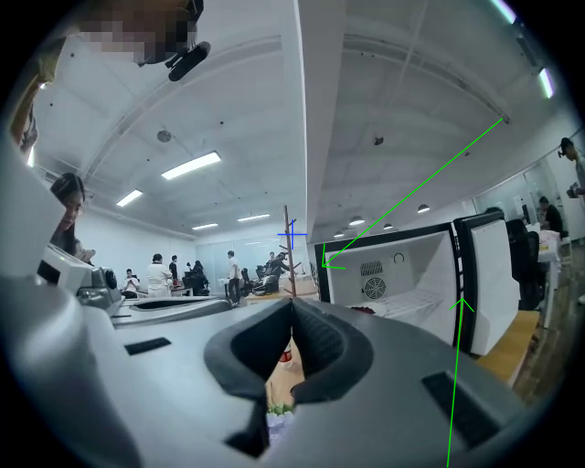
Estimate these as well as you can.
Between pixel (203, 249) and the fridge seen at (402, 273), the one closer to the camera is the fridge seen at (402, 273).
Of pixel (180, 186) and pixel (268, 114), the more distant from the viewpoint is pixel (180, 186).
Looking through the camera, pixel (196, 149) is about 2.17 m away.
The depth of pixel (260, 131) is 2.13 m.
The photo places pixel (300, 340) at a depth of 0.09 m.
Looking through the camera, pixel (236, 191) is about 3.81 m away.
